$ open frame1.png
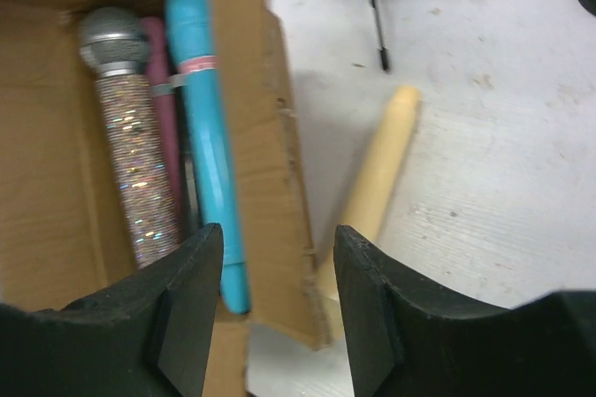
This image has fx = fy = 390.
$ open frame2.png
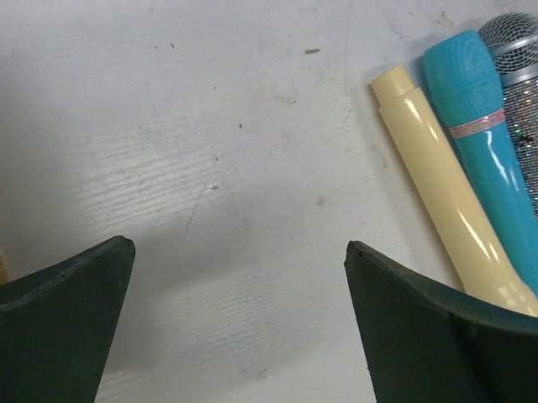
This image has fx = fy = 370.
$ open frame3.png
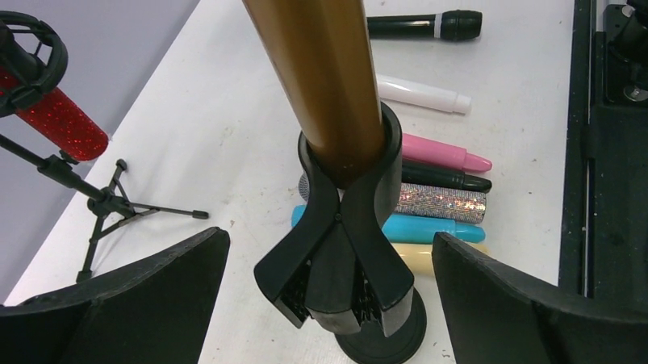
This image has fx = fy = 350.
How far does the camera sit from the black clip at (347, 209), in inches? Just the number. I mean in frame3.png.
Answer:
4.9
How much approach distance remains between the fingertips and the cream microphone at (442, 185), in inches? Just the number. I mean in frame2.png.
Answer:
3.7
